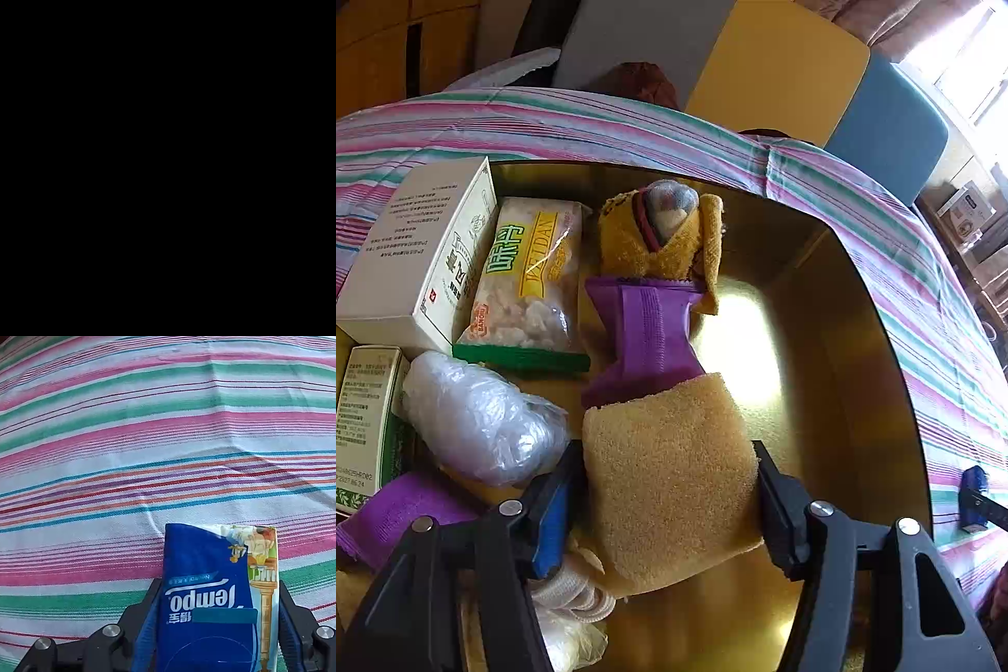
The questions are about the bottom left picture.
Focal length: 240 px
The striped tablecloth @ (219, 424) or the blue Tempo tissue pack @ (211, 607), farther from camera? striped tablecloth
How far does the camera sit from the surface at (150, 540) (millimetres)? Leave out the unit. 136
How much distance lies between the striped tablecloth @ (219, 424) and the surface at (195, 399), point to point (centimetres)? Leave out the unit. 3.3
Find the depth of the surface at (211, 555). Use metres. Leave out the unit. 0.103
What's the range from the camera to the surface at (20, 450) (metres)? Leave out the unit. 0.183
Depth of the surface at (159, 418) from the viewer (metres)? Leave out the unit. 0.174
